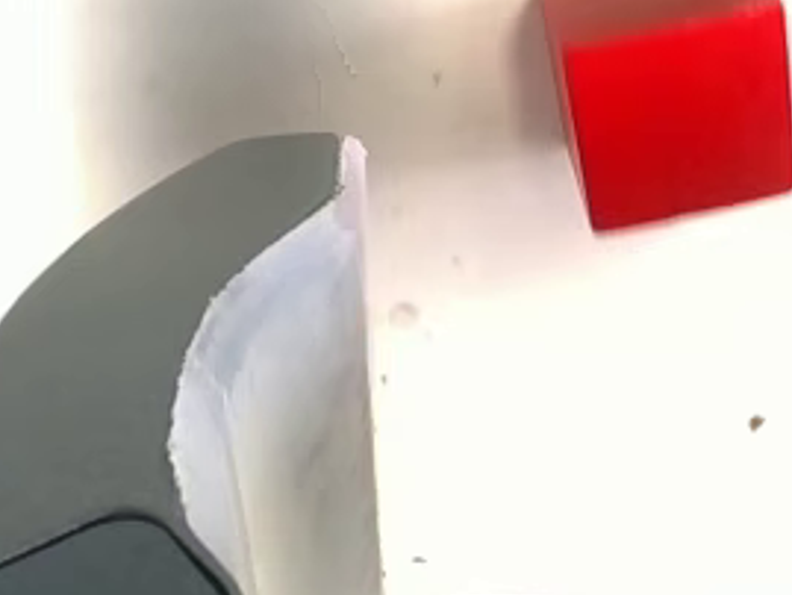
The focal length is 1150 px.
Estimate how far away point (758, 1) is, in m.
0.21
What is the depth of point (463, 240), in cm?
27.4
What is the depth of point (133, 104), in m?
0.26
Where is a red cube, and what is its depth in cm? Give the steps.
Location: (666, 39)
Edge pixels: (564, 106), (789, 59)
Size in pixels = √((789 − 564)² + (106 − 59)²) = 230 px
Physical size ≈ 4.1 cm
Distance from the camera = focal length × physical size / size in pixels = 1150 × 4.1 / 230 = 20.5 cm
